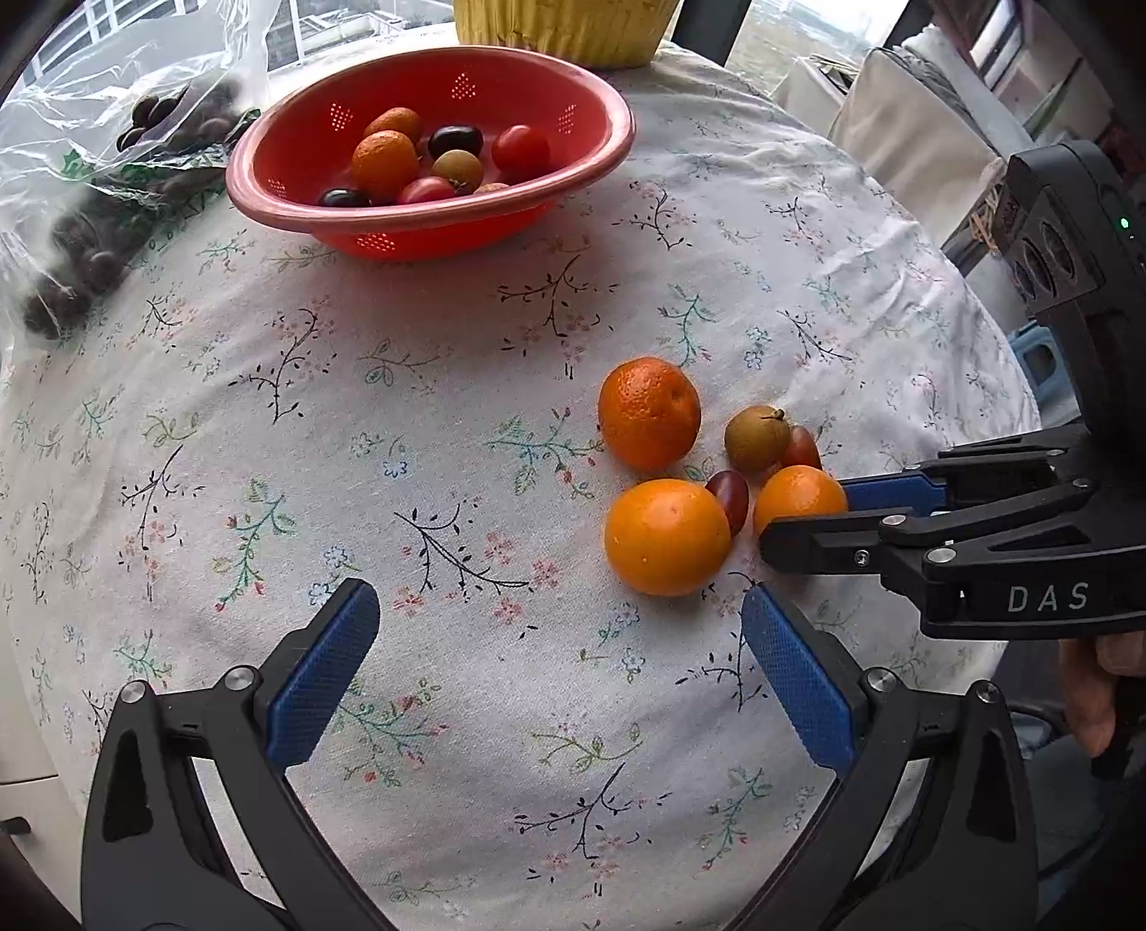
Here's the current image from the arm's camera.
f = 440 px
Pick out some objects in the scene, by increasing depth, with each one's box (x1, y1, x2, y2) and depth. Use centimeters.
- brownish green round fruit: [725, 405, 791, 473]; 15.3 cm
- red plastic colander: [226, 46, 635, 261]; 16.6 cm
- black plum: [319, 188, 370, 208]; 16.7 cm
- red tomato: [396, 176, 456, 205]; 16.7 cm
- brownish green round fruit: [431, 150, 484, 194]; 18.0 cm
- red tomato: [491, 125, 551, 183]; 19.0 cm
- black plum: [427, 125, 483, 160]; 19.3 cm

